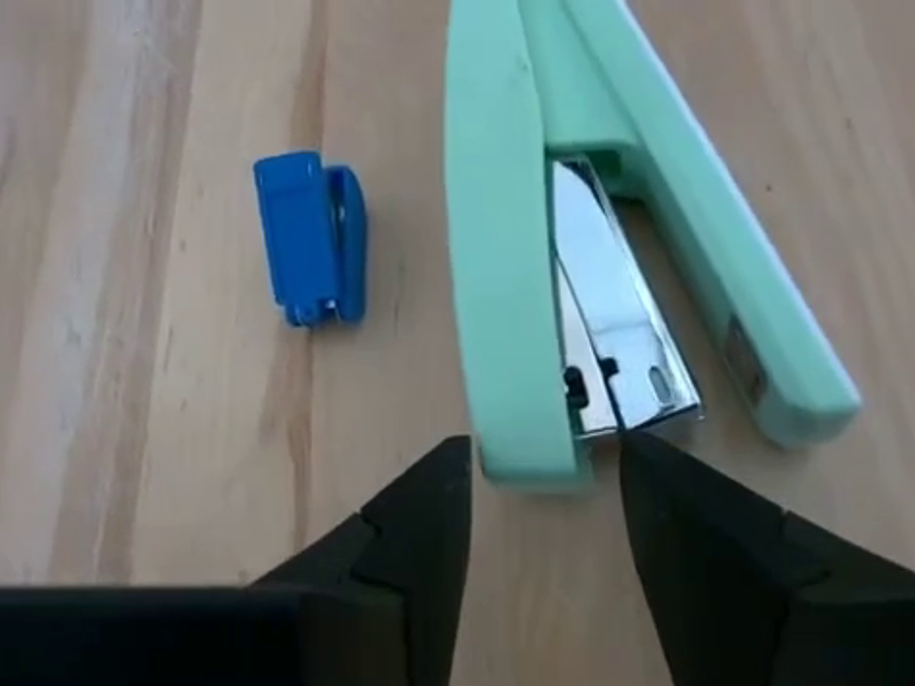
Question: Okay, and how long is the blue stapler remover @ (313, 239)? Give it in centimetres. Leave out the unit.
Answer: 3.9

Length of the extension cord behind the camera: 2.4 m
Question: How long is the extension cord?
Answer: 2.4 m

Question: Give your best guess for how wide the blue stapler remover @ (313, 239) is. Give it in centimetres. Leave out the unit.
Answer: 2.6

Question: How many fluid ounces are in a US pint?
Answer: 16 fluid ounces

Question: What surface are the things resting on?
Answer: A light wooden surface

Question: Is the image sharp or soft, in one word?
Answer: Soft

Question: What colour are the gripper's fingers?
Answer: Black

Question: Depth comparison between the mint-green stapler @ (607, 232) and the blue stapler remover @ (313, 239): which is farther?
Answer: blue stapler remover

